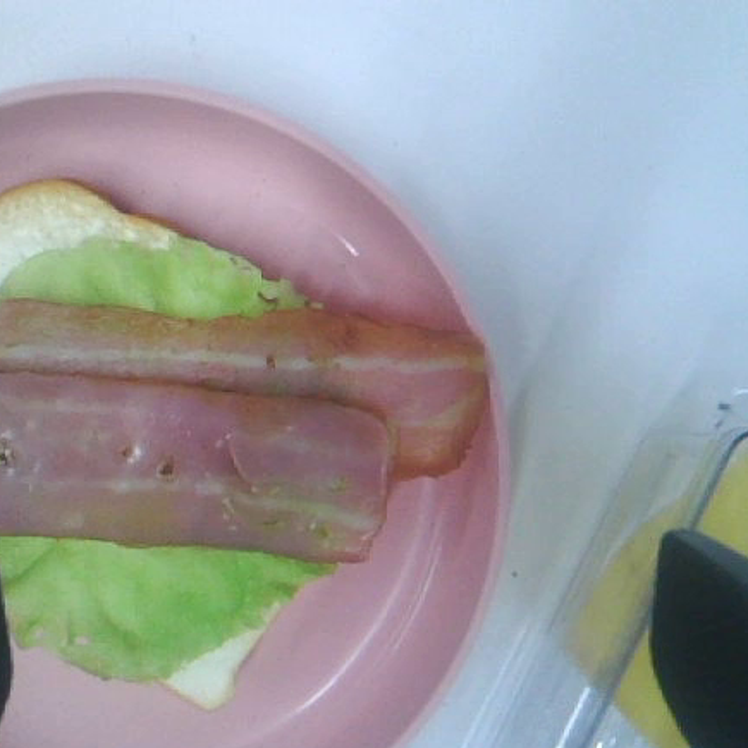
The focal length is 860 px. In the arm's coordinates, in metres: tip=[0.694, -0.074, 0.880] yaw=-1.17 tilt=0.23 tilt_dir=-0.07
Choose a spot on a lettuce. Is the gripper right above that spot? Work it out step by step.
Lettuce: at (124, 611)
Spot straight below the gripper: (264, 436)
Offset right in the image ≈ -0.037 m
Offset up in the image ≈ -0.046 m
Image right, in the arm's axes = (cos(yaw), sin(yaw)) = (cos(-1.17), sin(-1.17)) = (0.390, -0.921)
Image up, in the arm's axes = (-sin(yaw), cos(yaw)) = (0.921, 0.390)
Move = offset right · image right + offset up · image up = -0.037 · (0.390, -0.921) + (-0.046) · (0.921, 0.390) = (-0.057, 0.016) m
Target = tip + move = (0.694, -0.074) + (-0.057, 0.016) = (0.637, -0.058) m
Length of the move = √((-0.057)² + 0.016²) = 0.059 m
Lined up (within 0.02 m)? 0.059 ≥ 0.02, so no
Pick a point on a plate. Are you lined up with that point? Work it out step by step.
Plate: at (358, 657)
Spot straight below the gripper: (264, 436)
Offset right in the image ≈ 0.029 m
Offset up in the image ≈ -0.071 m
Image right, in the arm's axes = (cos(yaw), sin(yaw)) = (cos(-1.17), sin(-1.17)) = (0.390, -0.921)
Image up, in the arm's axes = (-sin(yaw), cos(yaw)) = (0.921, 0.390)
Move = offset right · image right + offset up · image up = 0.029 · (0.390, -0.921) + (-0.071) · (0.921, 0.390) = (-0.054, -0.054) m
Target = tip + move = (0.694, -0.074) + (-0.054, -0.054) = (0.640, -0.128) m
Length of the move = √((-0.054)² + (-0.054)²) = 0.076 m
Lined up (within 0.02 m)? 0.076 ≥ 0.02, so no
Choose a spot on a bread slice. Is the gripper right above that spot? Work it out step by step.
Bread slice: at (40, 215)
Spot straight below the gripper: (264, 436)
Offset right in the image ≈ -0.057 m
Offset up in the image ≈ 0.057 m
Image right, in the arm's axes = (cos(yaw), sin(yaw)) = (cos(-1.17), sin(-1.17)) = (0.390, -0.921)
Image up, in the arm's axes = (-sin(yaw), cos(yaw)) = (0.921, 0.390)
Move = offset right · image right + offset up · image up = -0.057 · (0.390, -0.921) + 0.057 · (0.921, 0.390) = (0.030, 0.075) m
Target = tip + move = (0.694, -0.074) + (0.030, 0.075) = (0.724, 0.001) m
Length of the move = √(0.030² + 0.075²) = 0.081 m
Lined up (within 0.02 m)? 0.081 ≥ 0.02, so no
